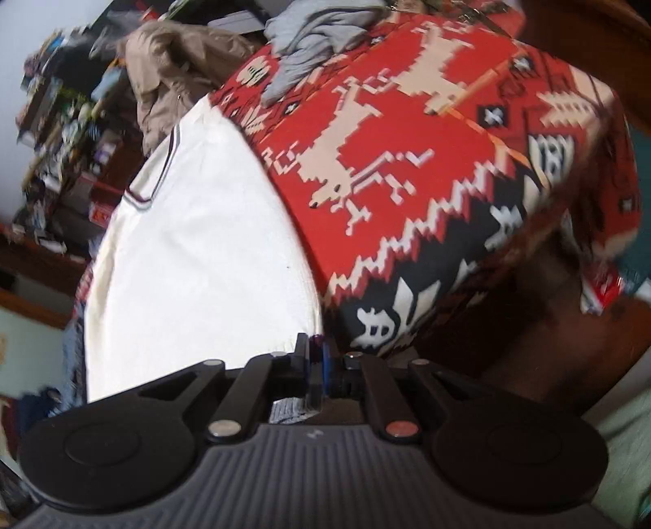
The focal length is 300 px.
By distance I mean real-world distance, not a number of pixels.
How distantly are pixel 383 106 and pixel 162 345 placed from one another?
0.304m

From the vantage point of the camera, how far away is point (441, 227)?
0.520 feet

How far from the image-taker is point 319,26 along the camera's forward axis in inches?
10.49

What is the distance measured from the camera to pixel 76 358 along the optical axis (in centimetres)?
43.2

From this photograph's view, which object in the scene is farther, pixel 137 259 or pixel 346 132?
pixel 137 259

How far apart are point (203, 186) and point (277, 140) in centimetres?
11.7

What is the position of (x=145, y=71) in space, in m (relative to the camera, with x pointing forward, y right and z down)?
(0.737, -0.562, -0.656)

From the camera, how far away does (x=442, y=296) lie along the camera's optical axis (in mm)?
151

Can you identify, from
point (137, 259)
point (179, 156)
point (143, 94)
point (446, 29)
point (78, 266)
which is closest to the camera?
point (446, 29)

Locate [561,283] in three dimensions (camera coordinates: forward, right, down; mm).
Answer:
(600, 657, 44)

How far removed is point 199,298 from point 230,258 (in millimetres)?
50

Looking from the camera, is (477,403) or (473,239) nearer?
(477,403)

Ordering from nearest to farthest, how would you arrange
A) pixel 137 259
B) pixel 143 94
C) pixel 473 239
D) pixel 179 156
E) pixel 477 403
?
1. pixel 477 403
2. pixel 473 239
3. pixel 137 259
4. pixel 179 156
5. pixel 143 94

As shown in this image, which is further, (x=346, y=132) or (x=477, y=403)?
(x=346, y=132)

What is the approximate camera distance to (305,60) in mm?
300

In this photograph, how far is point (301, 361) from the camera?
101mm

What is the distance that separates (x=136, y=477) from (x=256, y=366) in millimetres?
53

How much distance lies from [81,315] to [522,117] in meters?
0.757

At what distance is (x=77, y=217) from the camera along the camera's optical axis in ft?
6.437

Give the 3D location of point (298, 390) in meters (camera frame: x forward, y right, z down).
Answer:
(0.092, -0.005, 0.040)

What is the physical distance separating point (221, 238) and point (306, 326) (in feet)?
0.485

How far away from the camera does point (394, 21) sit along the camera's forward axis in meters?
0.245

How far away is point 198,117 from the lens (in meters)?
0.460
